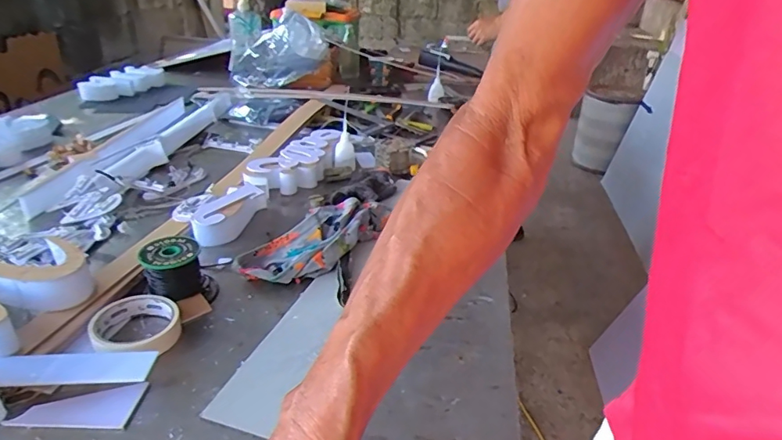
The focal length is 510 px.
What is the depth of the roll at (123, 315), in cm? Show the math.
Opposite edges: (87, 325), (182, 328)
Physical size ≈ 10.5 cm
Apparent size = sqrt((182 - 87)^2 + (328 - 325)^2) = 95 px
Depth = focal length * physical size / apparent size = 510 * 10.5 / 95 = 56.4 cm
